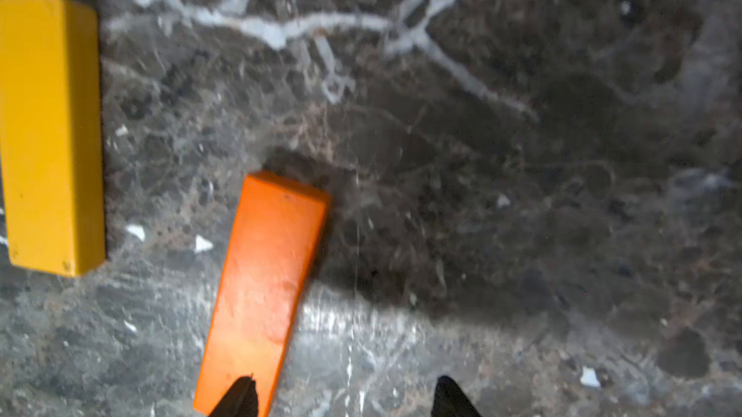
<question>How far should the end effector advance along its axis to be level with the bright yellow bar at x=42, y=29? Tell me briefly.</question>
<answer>About 5.8 cm.</answer>
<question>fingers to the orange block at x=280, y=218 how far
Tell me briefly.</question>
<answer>Roughly 5.1 cm.</answer>
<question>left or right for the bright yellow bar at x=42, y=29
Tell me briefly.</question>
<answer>Left, judging by the image.</answer>
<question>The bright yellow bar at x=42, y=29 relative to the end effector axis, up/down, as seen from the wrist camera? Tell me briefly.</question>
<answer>I'd say 8.4 cm up.</answer>
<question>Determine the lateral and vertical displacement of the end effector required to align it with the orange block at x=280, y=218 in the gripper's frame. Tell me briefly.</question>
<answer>Go 2.1 cm left and 3.2 cm up.</answer>
